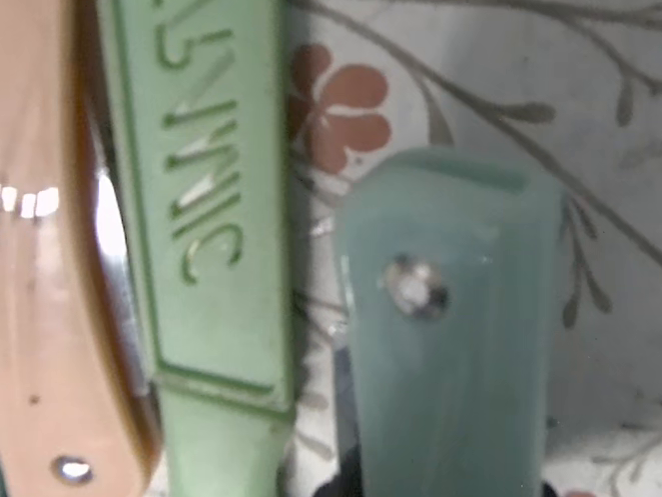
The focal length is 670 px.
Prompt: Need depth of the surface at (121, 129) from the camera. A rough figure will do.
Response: 83 millimeters

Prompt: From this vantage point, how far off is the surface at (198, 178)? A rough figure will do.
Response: 85 millimeters

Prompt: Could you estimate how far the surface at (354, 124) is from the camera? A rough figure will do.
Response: 82 millimeters

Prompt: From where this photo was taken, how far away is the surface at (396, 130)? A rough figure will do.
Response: 81 millimeters

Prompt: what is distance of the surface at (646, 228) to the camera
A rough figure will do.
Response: 81 millimeters

